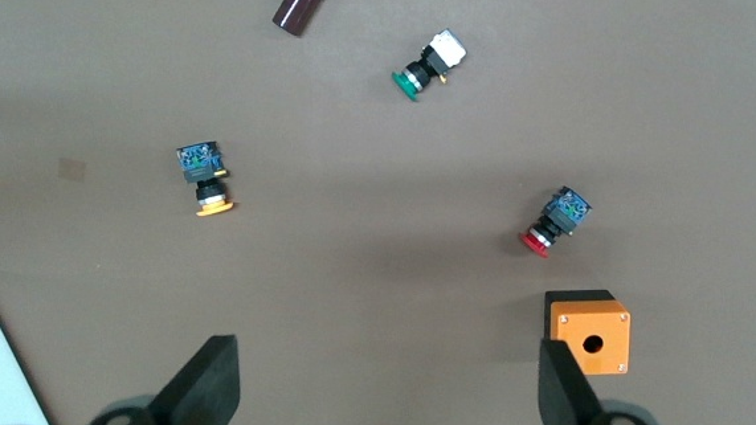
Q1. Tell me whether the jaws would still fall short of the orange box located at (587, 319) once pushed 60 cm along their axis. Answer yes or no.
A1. No.

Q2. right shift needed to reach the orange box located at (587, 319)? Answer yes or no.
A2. Yes.

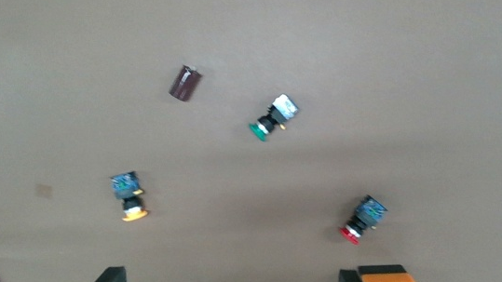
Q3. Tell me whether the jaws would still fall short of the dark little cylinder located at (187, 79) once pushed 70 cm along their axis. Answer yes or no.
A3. No.

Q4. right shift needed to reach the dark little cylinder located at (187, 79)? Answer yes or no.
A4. No.

